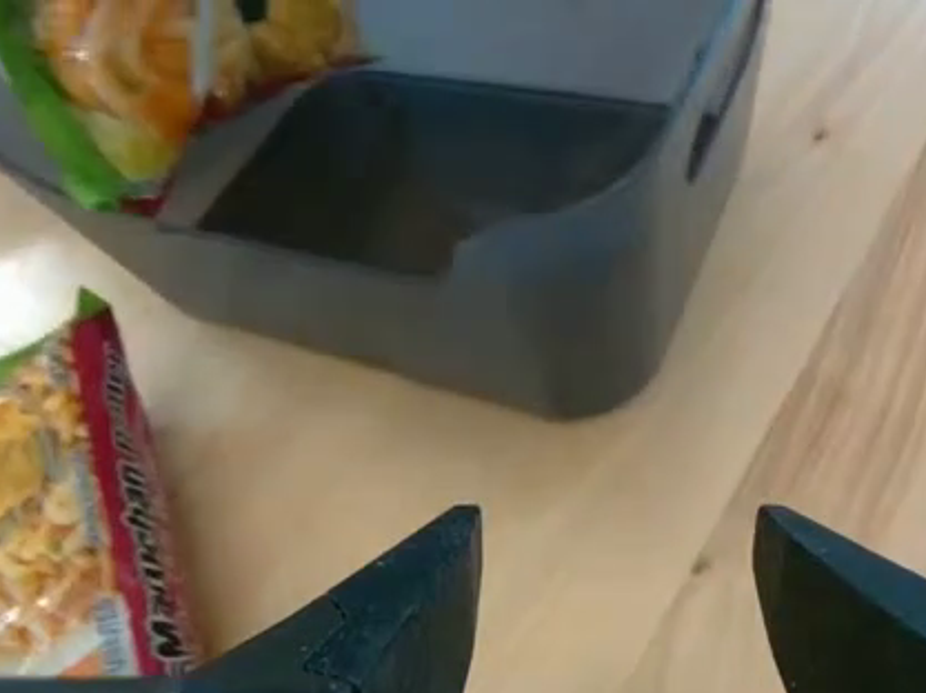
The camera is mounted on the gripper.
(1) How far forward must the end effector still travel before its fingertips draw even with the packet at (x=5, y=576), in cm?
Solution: 3.9cm.
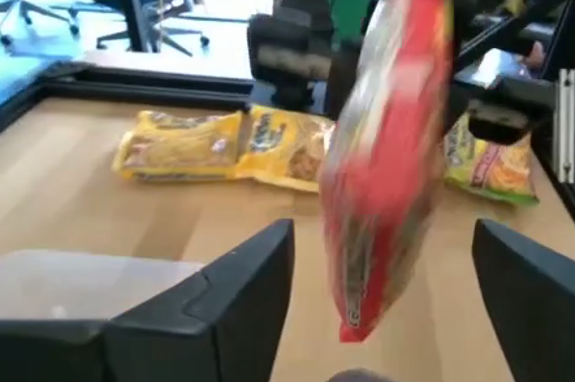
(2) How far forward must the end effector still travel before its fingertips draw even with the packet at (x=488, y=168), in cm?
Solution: 35.7cm.
